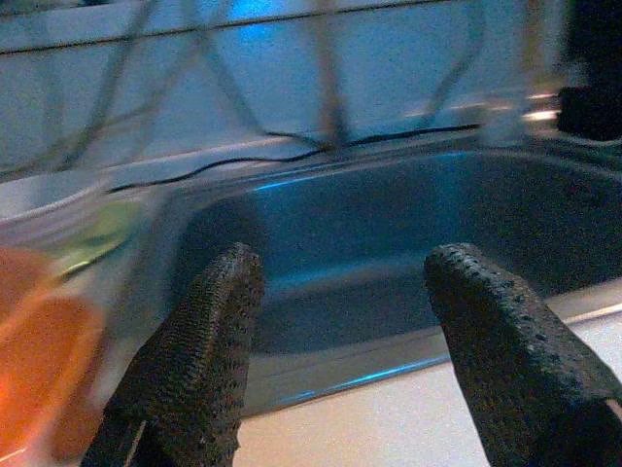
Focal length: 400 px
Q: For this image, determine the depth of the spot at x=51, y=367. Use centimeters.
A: 20.2 centimeters.
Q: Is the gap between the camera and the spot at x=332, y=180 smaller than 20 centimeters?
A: No.
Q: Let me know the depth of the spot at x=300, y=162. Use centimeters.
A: 59.4 centimeters.
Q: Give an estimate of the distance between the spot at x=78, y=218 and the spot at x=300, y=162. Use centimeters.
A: 32.9 centimeters.
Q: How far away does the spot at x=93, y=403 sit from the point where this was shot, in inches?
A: 7.9 inches.
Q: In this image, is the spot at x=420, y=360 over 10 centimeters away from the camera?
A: Yes.
